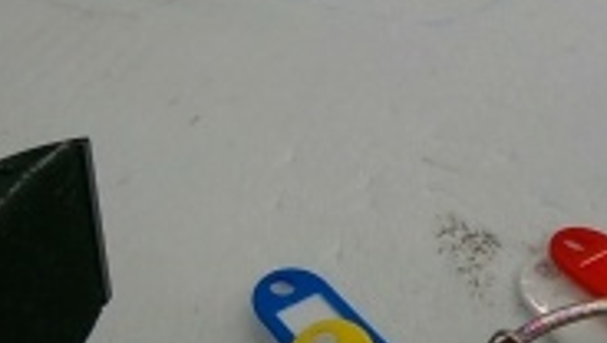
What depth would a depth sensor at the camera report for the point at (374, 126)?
About 24.1 cm

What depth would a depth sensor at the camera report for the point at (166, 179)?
About 24.1 cm

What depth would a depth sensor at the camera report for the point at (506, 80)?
About 24.6 cm

